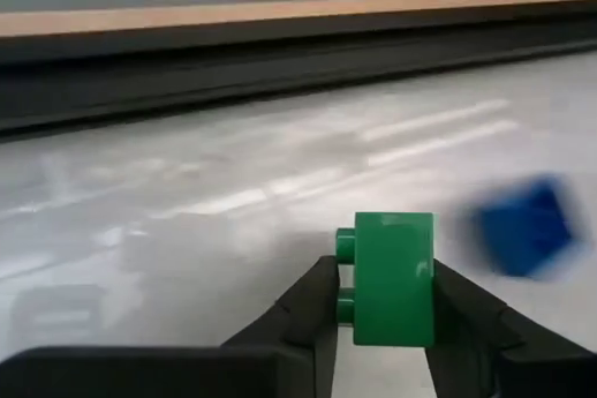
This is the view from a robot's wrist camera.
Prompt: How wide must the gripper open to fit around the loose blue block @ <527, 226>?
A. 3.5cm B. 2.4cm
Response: A

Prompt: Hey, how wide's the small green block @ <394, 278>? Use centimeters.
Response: 1.8cm

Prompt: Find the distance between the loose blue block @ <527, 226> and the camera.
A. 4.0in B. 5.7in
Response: B

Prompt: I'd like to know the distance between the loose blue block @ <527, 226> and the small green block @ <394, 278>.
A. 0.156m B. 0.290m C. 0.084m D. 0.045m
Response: C

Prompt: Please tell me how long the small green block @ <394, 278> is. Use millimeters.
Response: 31mm

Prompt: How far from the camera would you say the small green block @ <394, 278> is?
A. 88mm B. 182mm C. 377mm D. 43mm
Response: A

